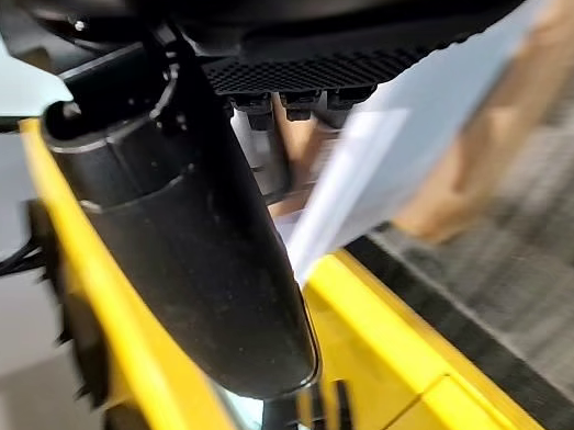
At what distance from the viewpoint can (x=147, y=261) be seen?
7.3 cm

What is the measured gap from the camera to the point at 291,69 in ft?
0.216

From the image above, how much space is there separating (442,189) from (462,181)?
4.2cm

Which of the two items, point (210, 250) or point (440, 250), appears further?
point (440, 250)

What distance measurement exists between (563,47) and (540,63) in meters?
0.054

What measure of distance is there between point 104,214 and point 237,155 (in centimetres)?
3.1

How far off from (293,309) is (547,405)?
803mm

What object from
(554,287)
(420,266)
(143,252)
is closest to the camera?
(143,252)

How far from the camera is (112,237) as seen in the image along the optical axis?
0.068 meters

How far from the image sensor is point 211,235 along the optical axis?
7.5 cm

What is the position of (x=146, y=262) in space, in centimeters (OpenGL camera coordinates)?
(-3.2, -1.1, -7.3)

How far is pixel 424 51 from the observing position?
59mm

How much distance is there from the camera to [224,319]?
0.088m

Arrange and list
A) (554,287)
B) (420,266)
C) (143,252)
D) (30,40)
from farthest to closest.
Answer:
(420,266) → (554,287) → (143,252) → (30,40)

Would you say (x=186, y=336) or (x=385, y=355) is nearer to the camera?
(x=186, y=336)

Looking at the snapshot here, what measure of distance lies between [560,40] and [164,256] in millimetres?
671

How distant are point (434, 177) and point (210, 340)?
50.9cm

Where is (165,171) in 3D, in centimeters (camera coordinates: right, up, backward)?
(-2.3, 0.8, -6.2)

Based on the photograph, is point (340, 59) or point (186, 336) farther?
point (186, 336)

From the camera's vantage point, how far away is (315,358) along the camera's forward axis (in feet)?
0.365

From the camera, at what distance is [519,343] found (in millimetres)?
668

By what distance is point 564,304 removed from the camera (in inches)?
23.90

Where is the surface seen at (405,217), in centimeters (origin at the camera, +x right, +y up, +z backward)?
(19.8, -0.4, -57.2)
